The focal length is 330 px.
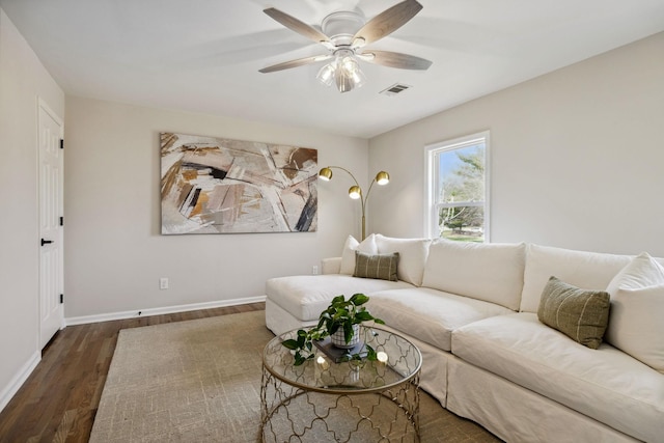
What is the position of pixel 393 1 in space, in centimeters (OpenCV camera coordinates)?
(36, -128, 193)

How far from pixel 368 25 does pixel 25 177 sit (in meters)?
2.56

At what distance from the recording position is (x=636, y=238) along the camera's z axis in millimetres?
2352

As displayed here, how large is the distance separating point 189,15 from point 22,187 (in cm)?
167

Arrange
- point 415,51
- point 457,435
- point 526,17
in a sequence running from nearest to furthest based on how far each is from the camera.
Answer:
point 457,435 → point 526,17 → point 415,51

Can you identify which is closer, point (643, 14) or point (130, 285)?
point (643, 14)

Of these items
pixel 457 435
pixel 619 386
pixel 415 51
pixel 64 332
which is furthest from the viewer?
pixel 64 332

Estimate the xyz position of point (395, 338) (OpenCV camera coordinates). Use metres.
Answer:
(0.38, 0.70, 1.98)

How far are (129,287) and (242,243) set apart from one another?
4.35 ft

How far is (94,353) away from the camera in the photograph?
274 centimetres

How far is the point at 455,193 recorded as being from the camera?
3.85 meters

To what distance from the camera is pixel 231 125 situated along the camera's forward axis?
13.8 ft

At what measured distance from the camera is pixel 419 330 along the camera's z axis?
219 cm

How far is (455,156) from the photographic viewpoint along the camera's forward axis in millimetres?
3842

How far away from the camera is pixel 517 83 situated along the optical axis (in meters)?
3.08

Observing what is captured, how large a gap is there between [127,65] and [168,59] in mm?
405

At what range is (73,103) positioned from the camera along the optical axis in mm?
3426

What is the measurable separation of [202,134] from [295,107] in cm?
120

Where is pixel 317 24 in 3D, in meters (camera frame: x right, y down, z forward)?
(-0.09, -1.27, 2.14)

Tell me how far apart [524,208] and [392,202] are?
1.87m

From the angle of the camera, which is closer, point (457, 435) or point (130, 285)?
point (457, 435)

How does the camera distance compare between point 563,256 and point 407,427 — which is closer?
point 407,427

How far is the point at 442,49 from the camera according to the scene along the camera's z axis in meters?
2.46
